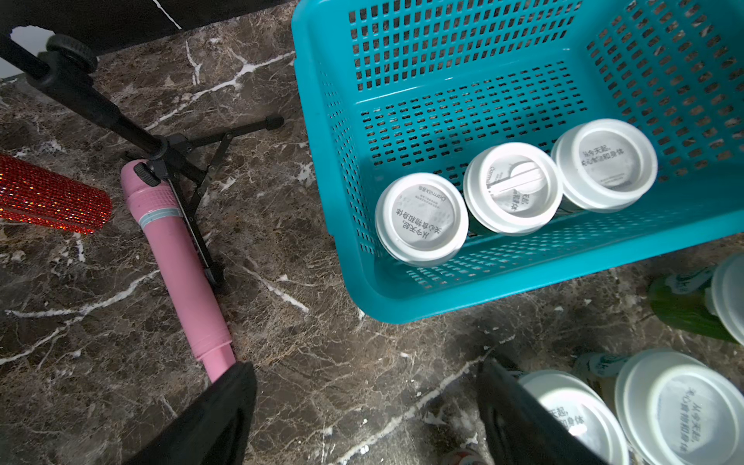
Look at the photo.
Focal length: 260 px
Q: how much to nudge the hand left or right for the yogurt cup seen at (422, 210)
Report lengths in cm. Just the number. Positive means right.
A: 4.6
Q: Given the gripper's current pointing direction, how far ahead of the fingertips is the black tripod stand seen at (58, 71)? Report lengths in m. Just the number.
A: 0.109
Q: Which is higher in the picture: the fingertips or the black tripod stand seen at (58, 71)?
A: The black tripod stand seen at (58, 71)
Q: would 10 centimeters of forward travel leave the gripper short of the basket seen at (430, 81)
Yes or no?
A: Yes
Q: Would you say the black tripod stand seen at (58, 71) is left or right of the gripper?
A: left
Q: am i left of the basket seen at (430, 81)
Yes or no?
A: Yes
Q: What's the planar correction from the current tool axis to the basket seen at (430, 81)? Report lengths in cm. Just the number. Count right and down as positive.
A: [7.8, -9.2]
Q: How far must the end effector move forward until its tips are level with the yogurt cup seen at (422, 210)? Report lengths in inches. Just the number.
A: 5.1
